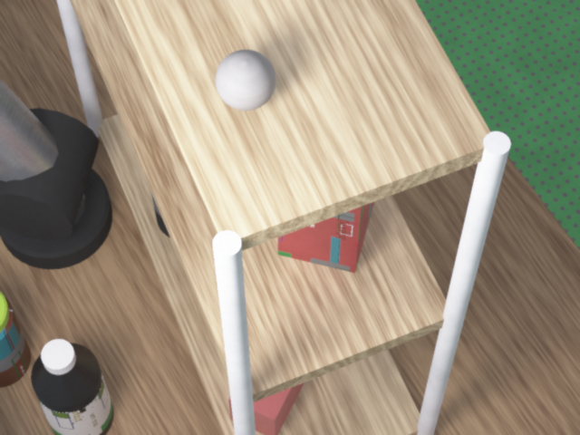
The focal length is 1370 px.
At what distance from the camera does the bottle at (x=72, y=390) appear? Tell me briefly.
Along the camera's viewing axis, the bottle at (x=72, y=390) is 1.28 m out.

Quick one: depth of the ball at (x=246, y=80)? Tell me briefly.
Along the camera's viewing axis, the ball at (x=246, y=80) is 0.88 m out.

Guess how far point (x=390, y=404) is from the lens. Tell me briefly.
From the lens, point (x=390, y=404) is about 1.39 m away.

